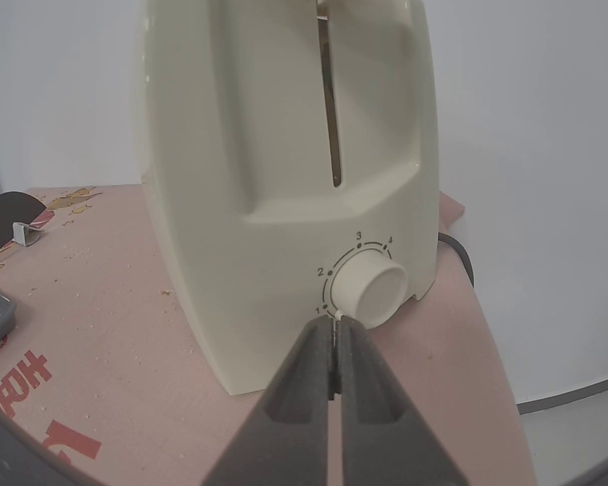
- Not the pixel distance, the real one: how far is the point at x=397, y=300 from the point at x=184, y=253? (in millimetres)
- 79 mm
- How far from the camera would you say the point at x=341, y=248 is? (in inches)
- 3.7 in
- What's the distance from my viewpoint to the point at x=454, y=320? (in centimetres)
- 12.8 cm
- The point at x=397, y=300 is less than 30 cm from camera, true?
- yes
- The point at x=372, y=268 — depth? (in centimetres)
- 9.1 cm
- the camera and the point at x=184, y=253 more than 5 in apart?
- no
